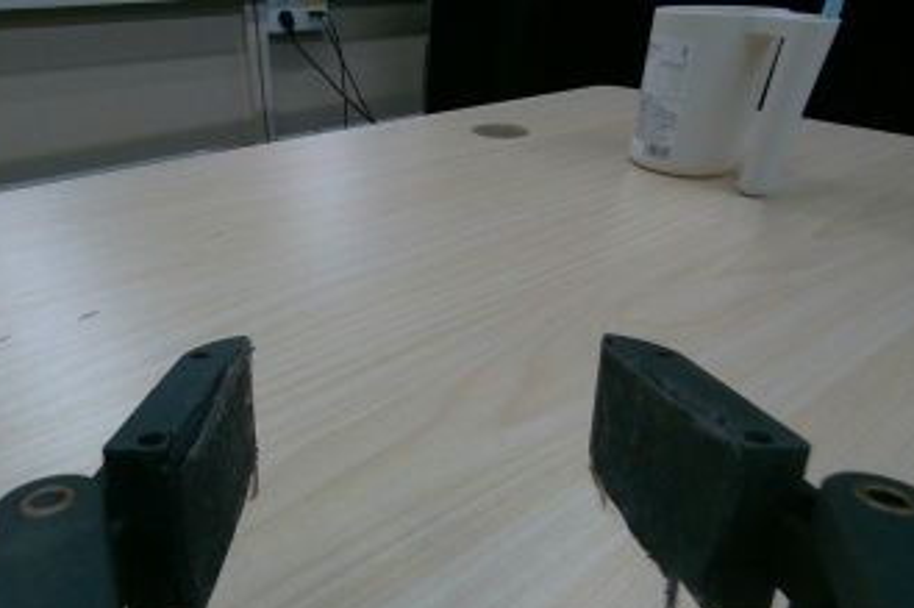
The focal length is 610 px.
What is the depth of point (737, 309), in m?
0.260
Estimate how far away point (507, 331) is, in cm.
24.4
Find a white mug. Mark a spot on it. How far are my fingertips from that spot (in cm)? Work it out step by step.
Where the fingertips would meet: pixel (429, 373), depth: about 11.4 cm
White mug: pixel (707, 131), depth: about 37.9 cm
Ahead = object depth - fingertip depth = 37.9 - 11.4 = 26.5 cm
Right of the fingertips: about 19.9 cm
Down from the fingertips: about -13.5 cm
Straight-line distance = sqrt(ahead^2 + right^2 + down^2) = sqrt(26.5^2 + 19.9^2 + (-13.5)^2) = 35.8 cm
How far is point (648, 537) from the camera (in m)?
0.086
